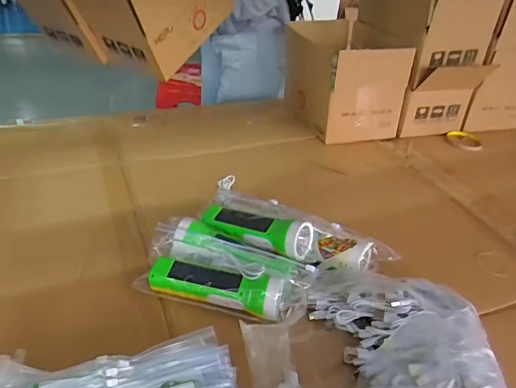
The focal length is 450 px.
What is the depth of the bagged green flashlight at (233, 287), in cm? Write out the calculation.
Opposite edges: (150, 268), (297, 305)
Real size ≈ 19.2 cm
Apparent size = √((297 − 150)² + (305 − 268)²) = 152 px
Distance from the camera = focal length × real size ÷ apparent size = 450 × 19.2 ÷ 152 = 56.8 cm
